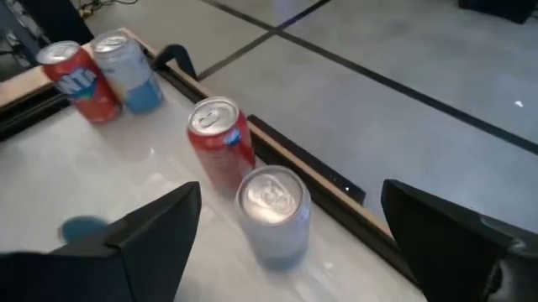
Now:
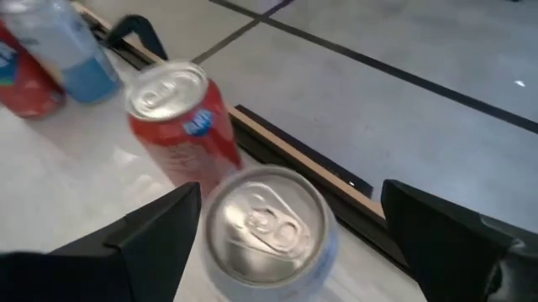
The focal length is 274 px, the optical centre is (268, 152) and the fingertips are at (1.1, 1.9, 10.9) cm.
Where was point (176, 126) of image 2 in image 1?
[219, 139]
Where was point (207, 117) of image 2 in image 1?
[237, 134]
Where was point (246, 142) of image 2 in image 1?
[258, 148]
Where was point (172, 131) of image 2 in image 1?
[216, 142]
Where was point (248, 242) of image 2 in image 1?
[261, 206]
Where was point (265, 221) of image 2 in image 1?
[270, 195]
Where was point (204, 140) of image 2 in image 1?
[234, 148]
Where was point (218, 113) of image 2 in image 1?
[243, 131]
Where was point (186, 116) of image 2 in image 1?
[225, 133]
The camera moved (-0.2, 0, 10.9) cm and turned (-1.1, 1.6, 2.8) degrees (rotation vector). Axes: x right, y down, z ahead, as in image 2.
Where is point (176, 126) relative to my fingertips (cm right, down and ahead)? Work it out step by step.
Match in image 1: (219, 139)
Lens distortion: small
Without the rotation = (219, 139) rotated by (1.1, -1.6, -2.8) degrees = (210, 136)
Shift in x = 210 - 176 = 34 px
Pixels from centre = 210 - 268 = -58 px
Depth = (focal length * move right - pixels from centre * move ahead) / shift = (274 * (-0.2) - (-58) * 10.9) / 34 = (-54.8 - (-632.2)) / 34 = 577.4 / 34 = 17.0 cm
Right of the camera = (x - centre x) * depth / focal length = (176 - 268) * 17.0 / 274 = -5.7 cm
Down from the camera = (y - centre y) * depth / focal length = (126 - 152) * 17.0 / 274 = -1.6 cm
Offset = (right, down, depth) - fingertips = (-5.7, -1.6, 17.0) - (1.1, 1.9, 10.9) = (-6.8, -3.5, 6.1) cm
Is that point where the fingertips would close? no
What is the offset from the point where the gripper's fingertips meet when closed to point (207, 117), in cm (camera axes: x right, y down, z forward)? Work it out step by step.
Match in image 1: (237, 134)
Lens distortion: small
Without the rotation = (237, 134) rotated by (1.1, -1.6, -2.8) degrees = (228, 130)
Shift in x = 228 - 207 = 21 px
Pixels from centre = 228 - 268 = -40 px
Depth = (focal length * move right - pixels from centre * move ahead) / shift = (274 * (-0.2) - (-40) * 10.9) / 21 = (-54.8 - (-436)) / 21 = 381.2 / 21 = 18.2 cm
Right of the camera = (x - centre x) * depth / focal length = (207 - 268) * 18.2 / 274 = -4.1 cm
Down from the camera = (y - centre y) * depth / focal length = (117 - 152) * 18.2 / 274 = -2.3 cm
Offset = (right, down, depth) - fingertips = (-4.1, -2.3, 18.2) - (1.1, 1.9, 10.9) = (-5.2, -4.2, 7.3) cm
Is that point where the fingertips would close? no
